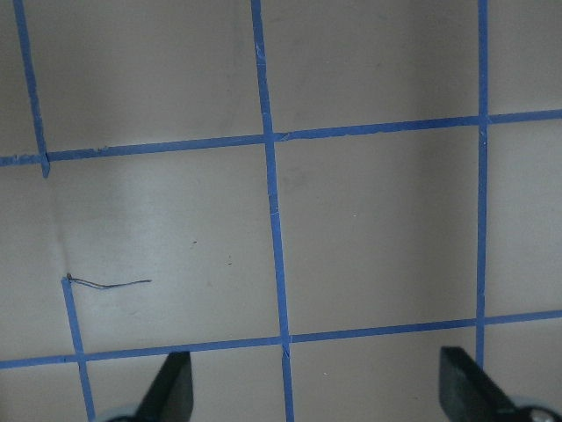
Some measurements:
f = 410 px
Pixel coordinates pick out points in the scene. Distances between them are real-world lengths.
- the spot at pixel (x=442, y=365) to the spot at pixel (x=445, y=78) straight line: 38.2 cm
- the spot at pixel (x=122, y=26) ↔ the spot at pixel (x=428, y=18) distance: 32.1 cm
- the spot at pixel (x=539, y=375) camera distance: 51.6 cm
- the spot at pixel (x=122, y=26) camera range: 42.4 cm
